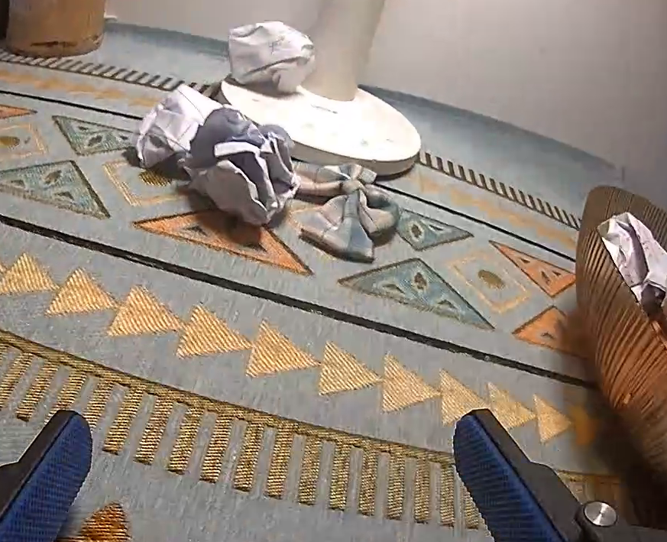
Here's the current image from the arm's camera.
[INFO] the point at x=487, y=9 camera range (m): 0.37
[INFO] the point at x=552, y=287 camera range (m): 0.29
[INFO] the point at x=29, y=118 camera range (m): 0.25
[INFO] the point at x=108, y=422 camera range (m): 0.13
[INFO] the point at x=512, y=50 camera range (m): 0.40
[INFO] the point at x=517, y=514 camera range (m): 0.08
